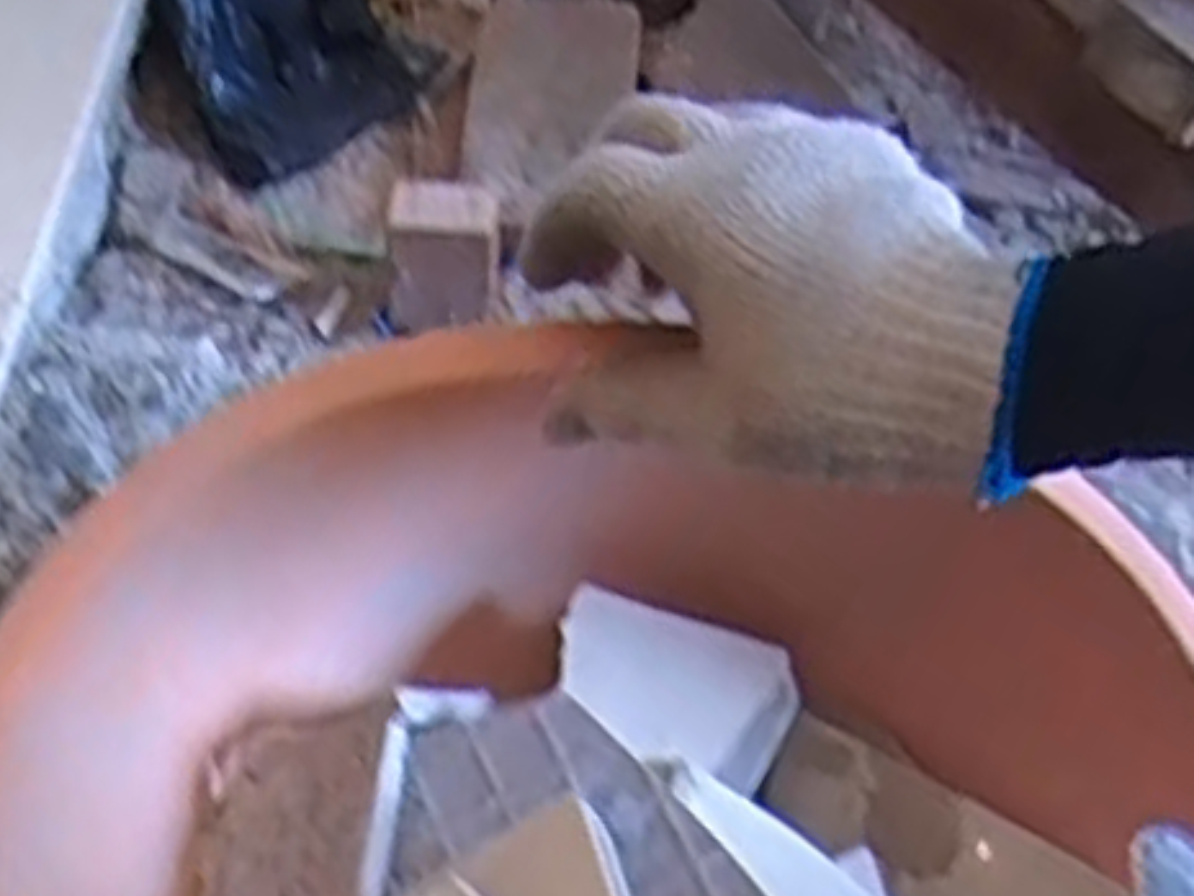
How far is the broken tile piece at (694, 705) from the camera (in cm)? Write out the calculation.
Edges: (562, 626), (796, 714)
Actual size ≈ 8.8 cm
Size in the image = √((796 - 562)² + (714 - 626)²) = 250 px
Focal length ≈ 1590 px
Depth = focal length × actual size / size in the image = 1590 × 8.8 / 250 = 56.0 cm
